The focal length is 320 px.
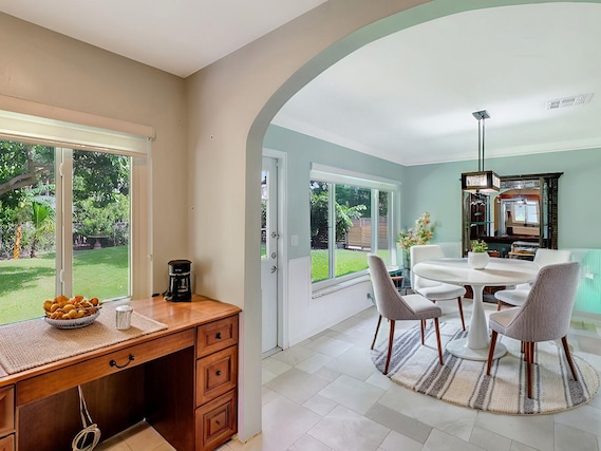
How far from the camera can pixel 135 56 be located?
1.96 meters

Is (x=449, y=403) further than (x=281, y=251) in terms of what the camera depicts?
No

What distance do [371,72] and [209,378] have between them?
2.28 metres

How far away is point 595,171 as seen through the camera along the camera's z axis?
14.1ft

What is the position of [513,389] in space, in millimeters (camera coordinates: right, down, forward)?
(1636, 1261, 2531)

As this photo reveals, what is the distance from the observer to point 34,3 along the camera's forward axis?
1.47 metres

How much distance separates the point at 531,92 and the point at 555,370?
7.76ft

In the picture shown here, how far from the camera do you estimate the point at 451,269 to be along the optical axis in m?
3.28

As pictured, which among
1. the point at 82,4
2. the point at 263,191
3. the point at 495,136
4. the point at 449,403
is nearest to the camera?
the point at 82,4

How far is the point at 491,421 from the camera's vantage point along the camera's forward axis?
7.07 feet

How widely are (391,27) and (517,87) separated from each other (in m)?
1.79

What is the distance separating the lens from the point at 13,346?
4.41 feet

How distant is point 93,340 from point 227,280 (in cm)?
77

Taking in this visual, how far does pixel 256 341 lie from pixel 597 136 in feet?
16.2

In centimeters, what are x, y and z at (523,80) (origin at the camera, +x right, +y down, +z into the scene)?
(167, -109, 248)

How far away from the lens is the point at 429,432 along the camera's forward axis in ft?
6.70

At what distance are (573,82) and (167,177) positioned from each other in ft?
10.2

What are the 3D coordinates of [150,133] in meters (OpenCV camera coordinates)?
(-1.00, -0.61, 2.08)

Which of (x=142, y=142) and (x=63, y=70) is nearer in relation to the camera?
(x=63, y=70)

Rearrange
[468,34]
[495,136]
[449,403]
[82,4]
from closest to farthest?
1. [82,4]
2. [468,34]
3. [449,403]
4. [495,136]

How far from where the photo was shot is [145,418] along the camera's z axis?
211 centimetres

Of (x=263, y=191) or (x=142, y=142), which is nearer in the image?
(x=142, y=142)

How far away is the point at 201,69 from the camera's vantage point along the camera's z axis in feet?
7.09
